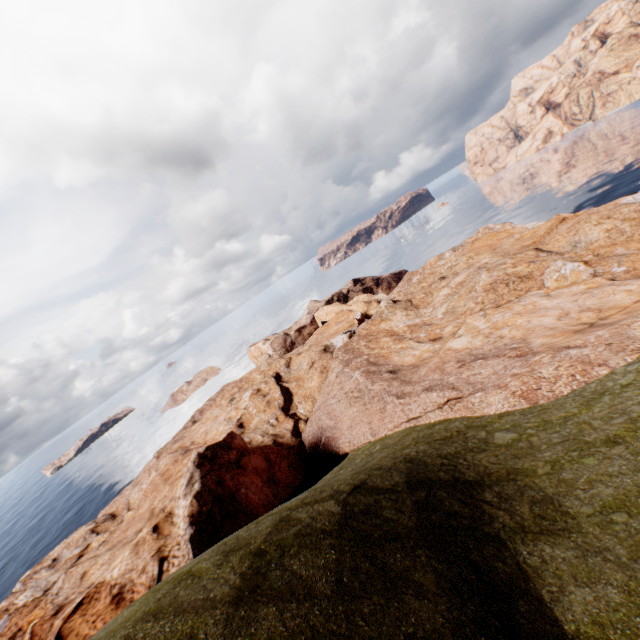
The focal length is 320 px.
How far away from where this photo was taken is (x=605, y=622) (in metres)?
6.98

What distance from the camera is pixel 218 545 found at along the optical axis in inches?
435

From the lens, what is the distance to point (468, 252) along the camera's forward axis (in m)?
48.3

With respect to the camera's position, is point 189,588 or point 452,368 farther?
point 452,368

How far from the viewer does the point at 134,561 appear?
53.8ft

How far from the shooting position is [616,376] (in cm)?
1644

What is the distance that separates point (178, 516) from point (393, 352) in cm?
2551

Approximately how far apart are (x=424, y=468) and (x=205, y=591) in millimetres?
9855

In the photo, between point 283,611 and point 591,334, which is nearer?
point 283,611

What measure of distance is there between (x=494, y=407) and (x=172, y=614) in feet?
62.9

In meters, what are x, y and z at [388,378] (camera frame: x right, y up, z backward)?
(6.63, -5.66, -30.97)

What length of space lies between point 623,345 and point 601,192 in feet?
252

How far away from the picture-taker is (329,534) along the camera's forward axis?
9.67 meters

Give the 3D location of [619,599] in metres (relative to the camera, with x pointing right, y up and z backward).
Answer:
(6.86, -6.40, -7.32)

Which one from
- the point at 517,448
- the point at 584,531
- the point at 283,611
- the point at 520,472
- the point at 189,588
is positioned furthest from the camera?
the point at 517,448

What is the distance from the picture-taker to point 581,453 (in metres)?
12.8

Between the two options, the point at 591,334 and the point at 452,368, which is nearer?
the point at 591,334

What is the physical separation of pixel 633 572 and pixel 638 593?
1.91ft

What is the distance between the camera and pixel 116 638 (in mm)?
7219

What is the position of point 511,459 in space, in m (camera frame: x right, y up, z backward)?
(8.55, -6.23, -14.29)

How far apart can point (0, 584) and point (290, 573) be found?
109m

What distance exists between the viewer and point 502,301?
3203cm

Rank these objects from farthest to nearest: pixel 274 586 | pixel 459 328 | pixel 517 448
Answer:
pixel 459 328, pixel 517 448, pixel 274 586
